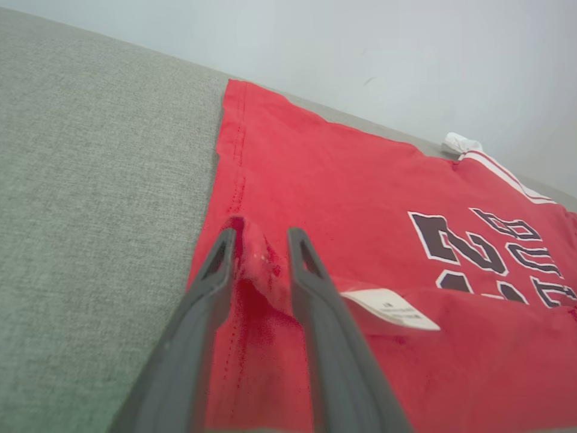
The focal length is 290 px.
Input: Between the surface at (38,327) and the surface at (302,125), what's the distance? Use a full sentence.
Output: The distance separating the surface at (38,327) and the surface at (302,125) is roughly 231mm.
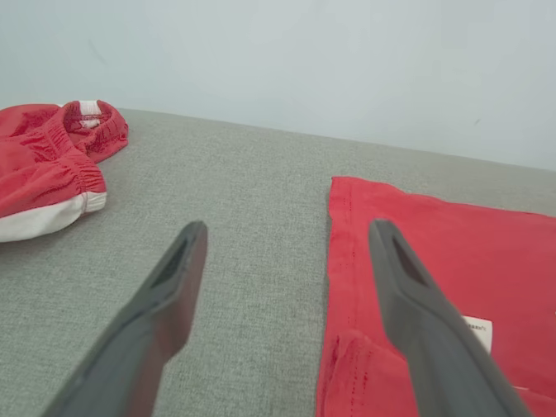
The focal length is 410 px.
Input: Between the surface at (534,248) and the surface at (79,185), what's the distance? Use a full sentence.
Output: The distance separating the surface at (534,248) and the surface at (79,185) is roughly 333mm.
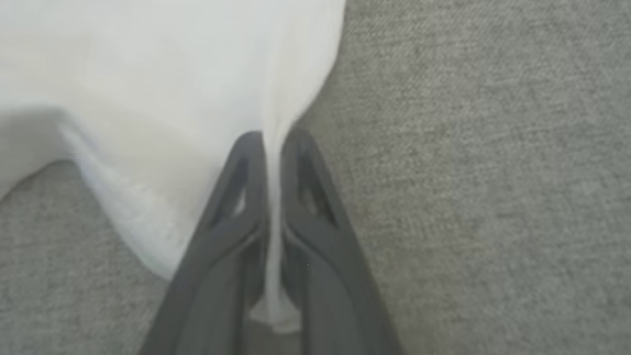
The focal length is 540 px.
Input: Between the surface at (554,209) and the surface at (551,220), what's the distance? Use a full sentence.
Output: The distance separating the surface at (554,209) and the surface at (551,220) is roughly 2mm.
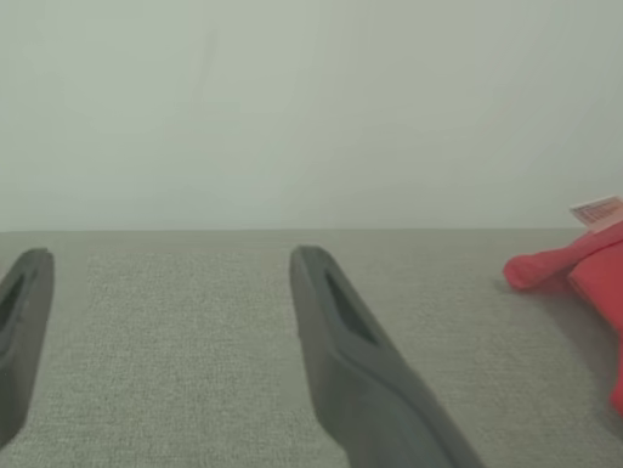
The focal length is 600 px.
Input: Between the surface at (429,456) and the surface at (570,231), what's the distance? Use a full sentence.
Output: The distance separating the surface at (429,456) and the surface at (570,231) is roughly 522mm.
